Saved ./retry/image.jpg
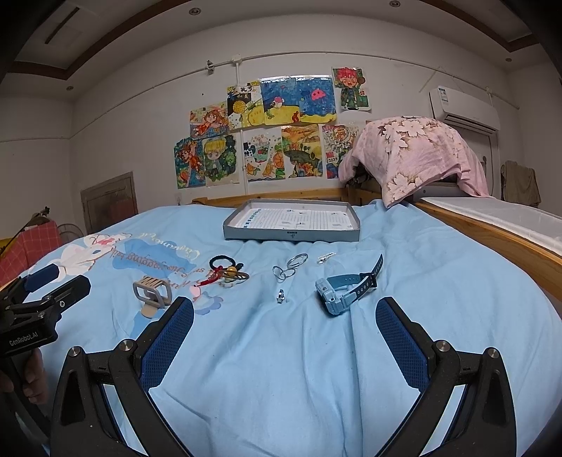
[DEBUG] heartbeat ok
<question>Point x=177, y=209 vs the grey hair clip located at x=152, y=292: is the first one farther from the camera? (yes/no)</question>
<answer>Yes.</answer>
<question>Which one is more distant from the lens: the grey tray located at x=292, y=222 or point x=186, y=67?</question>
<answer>point x=186, y=67</answer>
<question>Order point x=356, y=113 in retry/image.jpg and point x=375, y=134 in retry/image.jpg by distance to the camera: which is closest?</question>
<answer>point x=375, y=134 in retry/image.jpg</answer>
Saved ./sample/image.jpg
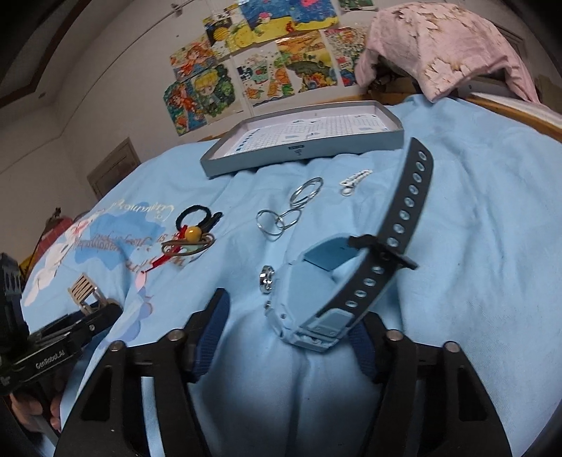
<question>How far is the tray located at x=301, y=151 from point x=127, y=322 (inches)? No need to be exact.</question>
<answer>12</answer>
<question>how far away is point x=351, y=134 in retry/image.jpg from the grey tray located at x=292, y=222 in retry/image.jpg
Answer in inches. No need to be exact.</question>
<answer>41</answer>
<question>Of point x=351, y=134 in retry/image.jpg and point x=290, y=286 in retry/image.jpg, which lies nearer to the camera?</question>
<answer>point x=290, y=286 in retry/image.jpg</answer>
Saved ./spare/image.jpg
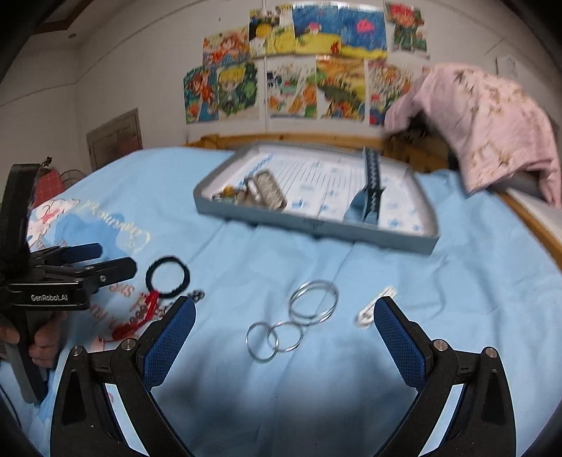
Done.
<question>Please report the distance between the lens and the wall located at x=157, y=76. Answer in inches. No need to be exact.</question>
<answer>39</answer>
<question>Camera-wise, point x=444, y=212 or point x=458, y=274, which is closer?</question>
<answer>point x=458, y=274</answer>
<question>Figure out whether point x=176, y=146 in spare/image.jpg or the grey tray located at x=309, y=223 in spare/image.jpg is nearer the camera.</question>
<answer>grey tray located at x=309, y=223 in spare/image.jpg</answer>
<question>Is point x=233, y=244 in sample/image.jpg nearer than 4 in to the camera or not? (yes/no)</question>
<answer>No.</answer>
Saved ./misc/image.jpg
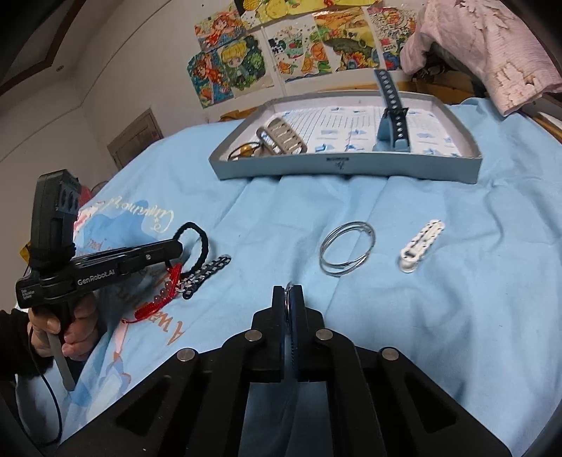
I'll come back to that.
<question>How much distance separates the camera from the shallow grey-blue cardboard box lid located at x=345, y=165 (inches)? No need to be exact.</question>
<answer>8</answer>
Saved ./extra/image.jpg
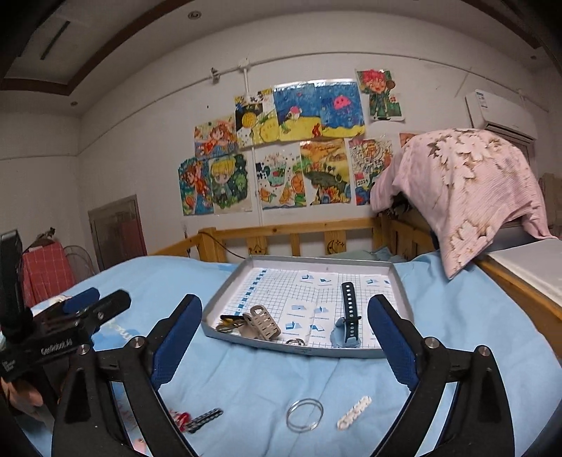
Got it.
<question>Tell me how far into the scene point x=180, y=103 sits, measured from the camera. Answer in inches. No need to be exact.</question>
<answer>47</answer>
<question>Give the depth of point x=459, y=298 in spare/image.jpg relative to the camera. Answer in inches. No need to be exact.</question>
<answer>6</answer>
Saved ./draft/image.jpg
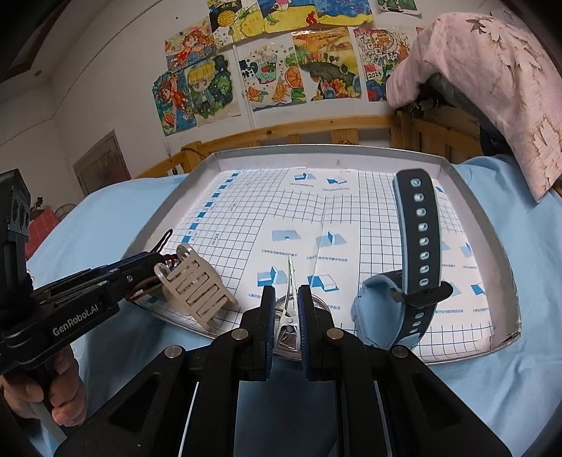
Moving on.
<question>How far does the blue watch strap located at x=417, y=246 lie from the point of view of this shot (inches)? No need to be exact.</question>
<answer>3</answer>
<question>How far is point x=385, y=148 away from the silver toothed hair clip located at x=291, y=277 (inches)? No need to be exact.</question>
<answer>8</answer>
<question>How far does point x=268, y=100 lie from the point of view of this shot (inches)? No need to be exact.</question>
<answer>34</answer>
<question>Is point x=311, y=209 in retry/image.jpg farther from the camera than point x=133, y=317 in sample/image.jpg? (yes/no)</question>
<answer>Yes.</answer>
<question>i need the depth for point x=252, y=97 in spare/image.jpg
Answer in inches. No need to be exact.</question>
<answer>40</answer>
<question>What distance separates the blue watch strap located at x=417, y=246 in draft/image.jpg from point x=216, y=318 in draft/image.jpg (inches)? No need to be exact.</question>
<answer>6</answer>
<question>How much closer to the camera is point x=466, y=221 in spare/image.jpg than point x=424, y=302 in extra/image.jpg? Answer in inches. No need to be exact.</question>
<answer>3</answer>
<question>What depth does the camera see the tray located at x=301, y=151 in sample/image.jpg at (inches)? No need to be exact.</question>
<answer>12</answer>
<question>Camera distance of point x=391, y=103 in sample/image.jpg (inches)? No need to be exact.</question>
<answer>31</answer>
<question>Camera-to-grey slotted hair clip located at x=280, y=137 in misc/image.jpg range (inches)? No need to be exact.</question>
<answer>9</answer>
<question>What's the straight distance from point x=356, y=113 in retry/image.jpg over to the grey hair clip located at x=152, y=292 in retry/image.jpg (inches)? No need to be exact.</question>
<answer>60</answer>
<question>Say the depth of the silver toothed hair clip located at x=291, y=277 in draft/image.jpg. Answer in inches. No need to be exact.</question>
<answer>7</answer>
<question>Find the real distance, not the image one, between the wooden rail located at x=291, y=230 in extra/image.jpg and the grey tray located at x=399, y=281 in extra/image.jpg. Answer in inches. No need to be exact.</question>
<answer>33</answer>
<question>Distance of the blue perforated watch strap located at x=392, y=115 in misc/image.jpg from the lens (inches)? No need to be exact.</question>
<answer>6</answer>
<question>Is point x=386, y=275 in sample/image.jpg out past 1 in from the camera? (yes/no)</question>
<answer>Yes.</answer>
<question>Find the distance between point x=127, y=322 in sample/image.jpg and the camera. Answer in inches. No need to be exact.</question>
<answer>5</answer>
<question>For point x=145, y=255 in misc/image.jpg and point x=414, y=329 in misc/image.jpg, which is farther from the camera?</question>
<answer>point x=145, y=255 in misc/image.jpg</answer>
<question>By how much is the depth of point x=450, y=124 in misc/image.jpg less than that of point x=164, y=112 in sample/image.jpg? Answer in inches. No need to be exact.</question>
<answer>36</answer>
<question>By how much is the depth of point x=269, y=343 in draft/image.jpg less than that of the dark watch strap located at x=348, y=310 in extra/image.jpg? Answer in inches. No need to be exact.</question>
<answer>8</answer>
